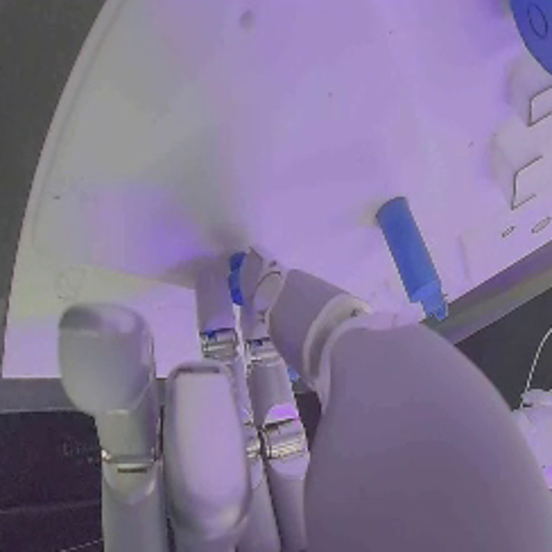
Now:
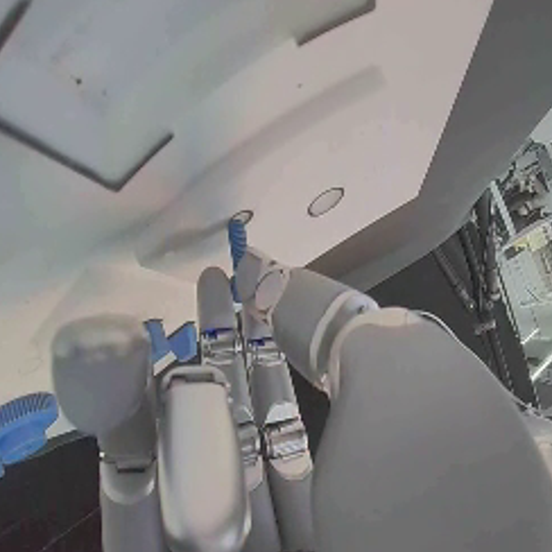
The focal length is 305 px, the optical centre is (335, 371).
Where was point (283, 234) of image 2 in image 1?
[514, 243]
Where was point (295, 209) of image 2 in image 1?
[526, 229]
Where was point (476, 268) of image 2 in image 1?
out of view
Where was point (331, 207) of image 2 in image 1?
[539, 229]
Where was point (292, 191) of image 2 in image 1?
[531, 218]
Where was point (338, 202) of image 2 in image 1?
[542, 227]
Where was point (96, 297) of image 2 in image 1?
[434, 259]
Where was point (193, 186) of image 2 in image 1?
[503, 211]
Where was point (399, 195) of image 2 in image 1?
out of view
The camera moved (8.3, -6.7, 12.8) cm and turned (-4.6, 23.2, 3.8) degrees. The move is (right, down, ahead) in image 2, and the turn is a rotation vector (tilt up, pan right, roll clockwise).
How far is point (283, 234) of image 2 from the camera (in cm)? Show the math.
In image 1: (514, 243)
Lens distortion: too large to triangulate
Depth ~ 16.7 cm
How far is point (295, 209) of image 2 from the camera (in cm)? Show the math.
In image 1: (526, 229)
Lens distortion: too large to triangulate
Depth ~ 14.8 cm
